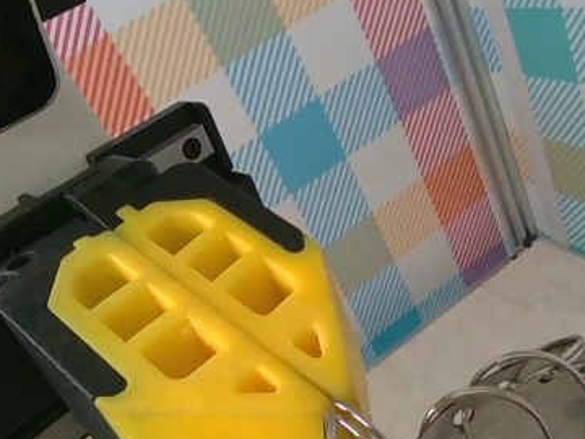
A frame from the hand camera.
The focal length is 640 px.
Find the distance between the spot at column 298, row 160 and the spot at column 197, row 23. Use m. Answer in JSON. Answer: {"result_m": 0.195}
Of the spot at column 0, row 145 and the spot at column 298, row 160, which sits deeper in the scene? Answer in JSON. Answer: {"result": "spot at column 298, row 160"}
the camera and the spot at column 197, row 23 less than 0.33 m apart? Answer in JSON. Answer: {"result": false}
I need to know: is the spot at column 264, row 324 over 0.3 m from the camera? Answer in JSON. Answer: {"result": false}
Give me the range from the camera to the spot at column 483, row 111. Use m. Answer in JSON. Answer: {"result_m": 0.854}
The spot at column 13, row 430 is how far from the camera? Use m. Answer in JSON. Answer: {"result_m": 0.154}
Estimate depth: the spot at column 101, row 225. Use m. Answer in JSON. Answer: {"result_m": 0.139}
